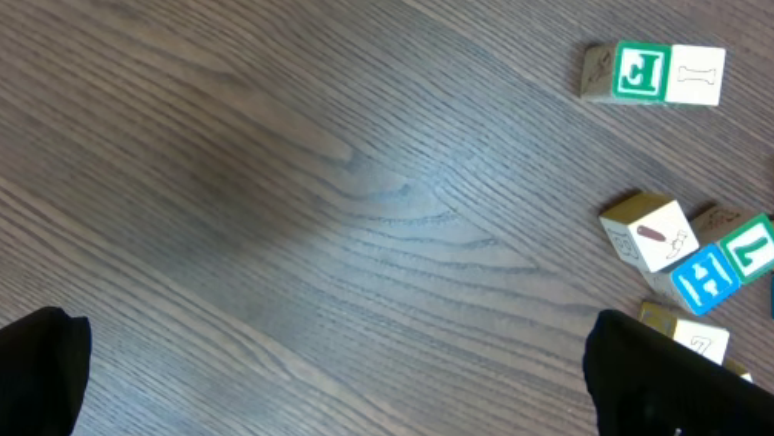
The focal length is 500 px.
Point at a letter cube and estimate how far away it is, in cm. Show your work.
Position in the image: (647, 224)
Edge pixels: (631, 197), (667, 265)
Span in the image = √((667 - 631)² + (265 - 197)²) = 77 px
Actual span ≈ 4.2 cm
Depth = focal length · actual span / span in the image = 500 · 4.2 / 77 = 27.3 cm
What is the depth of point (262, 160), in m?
0.295
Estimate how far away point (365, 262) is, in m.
0.300
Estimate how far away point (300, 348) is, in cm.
30.3
